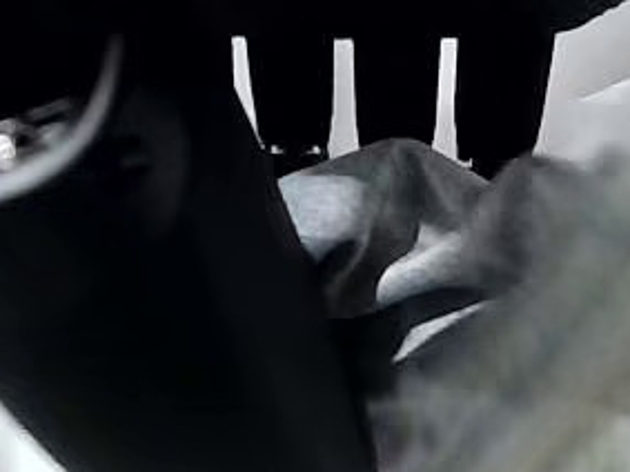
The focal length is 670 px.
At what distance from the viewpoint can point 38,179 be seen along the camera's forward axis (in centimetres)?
5.5

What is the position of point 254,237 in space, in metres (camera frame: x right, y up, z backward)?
(-0.006, 0.000, -0.070)

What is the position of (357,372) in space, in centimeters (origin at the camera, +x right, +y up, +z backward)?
(0.7, -2.2, -10.8)

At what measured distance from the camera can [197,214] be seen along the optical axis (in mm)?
63

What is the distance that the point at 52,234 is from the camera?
5.8cm

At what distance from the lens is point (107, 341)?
67 mm

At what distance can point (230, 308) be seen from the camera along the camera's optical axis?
0.07 metres

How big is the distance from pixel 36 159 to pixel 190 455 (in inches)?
1.55

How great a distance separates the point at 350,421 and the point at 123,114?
0.06 metres

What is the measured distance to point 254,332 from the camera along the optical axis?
7.4cm

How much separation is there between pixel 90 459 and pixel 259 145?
4.0cm

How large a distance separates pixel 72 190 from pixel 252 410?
0.04 meters

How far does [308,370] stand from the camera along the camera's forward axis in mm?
82

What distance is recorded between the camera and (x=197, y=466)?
0.08 metres

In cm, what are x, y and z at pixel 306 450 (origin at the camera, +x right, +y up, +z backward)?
(-0.1, -2.7, -8.4)

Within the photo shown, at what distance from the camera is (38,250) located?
0.192ft
